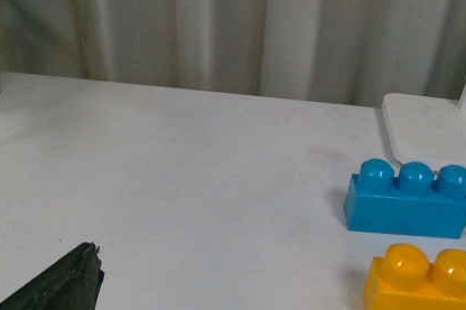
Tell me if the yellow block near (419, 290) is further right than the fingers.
yep
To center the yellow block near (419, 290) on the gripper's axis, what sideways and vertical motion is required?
right 10.1 cm, then down 12.9 cm
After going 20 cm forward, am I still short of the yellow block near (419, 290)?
nope
